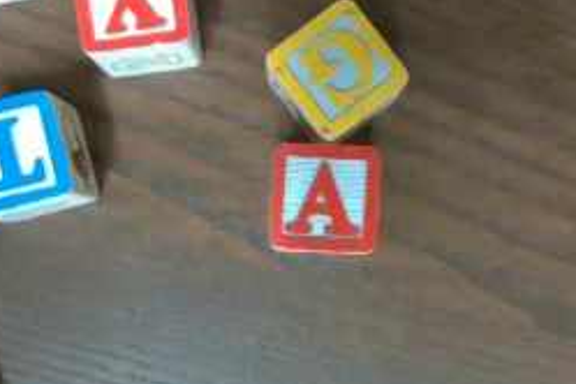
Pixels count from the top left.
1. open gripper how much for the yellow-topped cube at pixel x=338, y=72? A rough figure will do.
32 mm
